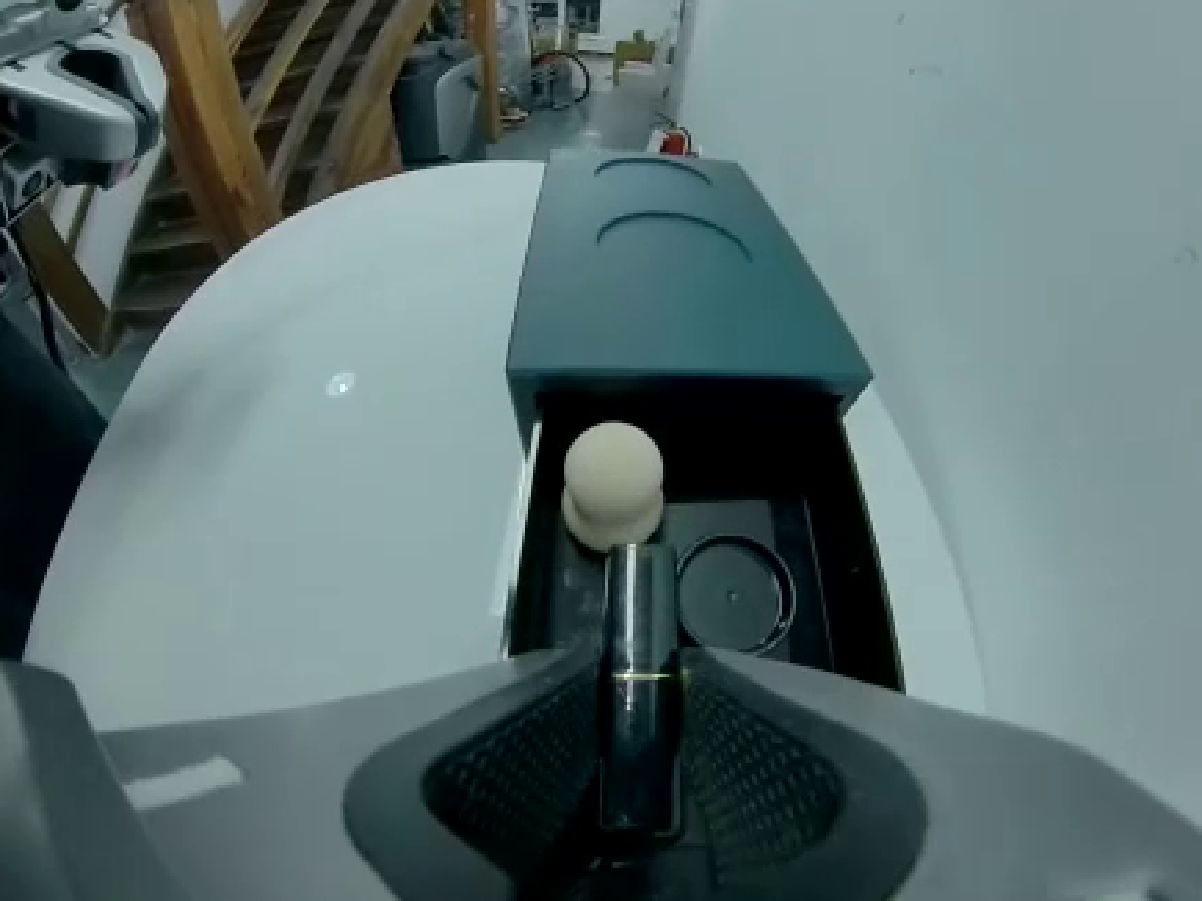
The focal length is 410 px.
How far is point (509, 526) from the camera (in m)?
0.18
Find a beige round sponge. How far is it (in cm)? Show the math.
Location: (614, 476)
Edge pixels: (565, 486), (661, 486)
Span in pixels = 661 - 565 = 96 px
Real span ≈ 3.4 cm
Distance = focal length * real span / span in pixels = 410 * 3.4 / 96 = 14.5 cm
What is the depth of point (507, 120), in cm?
241.2
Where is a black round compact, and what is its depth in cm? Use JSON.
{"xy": [728, 595], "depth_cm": 16.4}
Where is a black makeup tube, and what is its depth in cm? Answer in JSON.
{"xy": [636, 606], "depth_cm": 12.0}
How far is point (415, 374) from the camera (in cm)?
23.1
